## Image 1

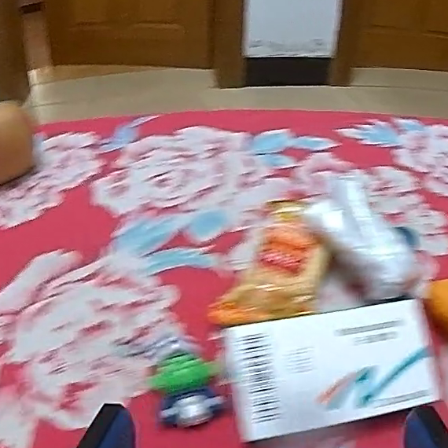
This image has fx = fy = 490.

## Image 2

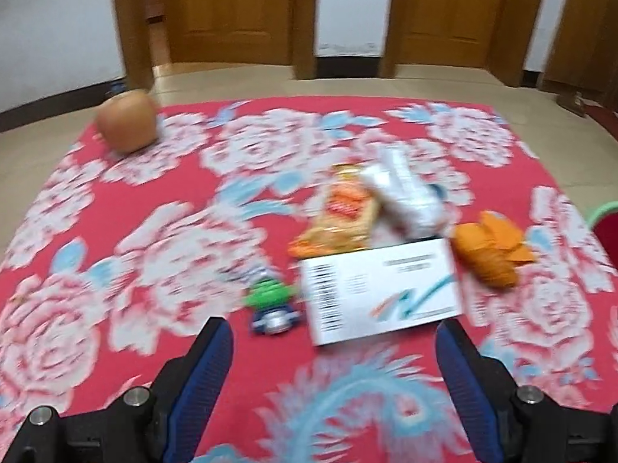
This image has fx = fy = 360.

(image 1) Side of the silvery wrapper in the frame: right.
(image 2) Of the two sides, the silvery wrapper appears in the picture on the right.
